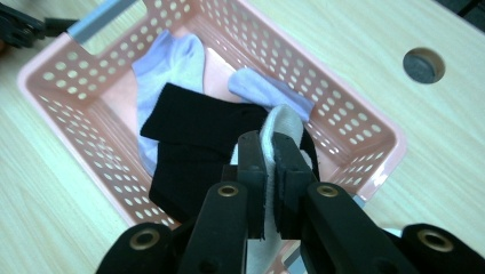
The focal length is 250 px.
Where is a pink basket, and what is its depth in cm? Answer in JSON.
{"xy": [78, 85], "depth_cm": 27.4}
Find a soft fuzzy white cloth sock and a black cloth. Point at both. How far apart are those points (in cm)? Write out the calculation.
Soft fuzzy white cloth sock: at (261, 90), depth ≈ 27.5 cm
Black cloth: at (196, 122), depth ≈ 27.8 cm
Difference across the image ≈ 8.1 cm
Depth difference = 27.8 − 27.5 = 0.3 cm
Total distance = √(difference across the image² + depth difference²) = √(8.1² + 0.3²) = 8.1 cm
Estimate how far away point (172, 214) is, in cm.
25.2
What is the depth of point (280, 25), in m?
0.32
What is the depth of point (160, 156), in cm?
25.9
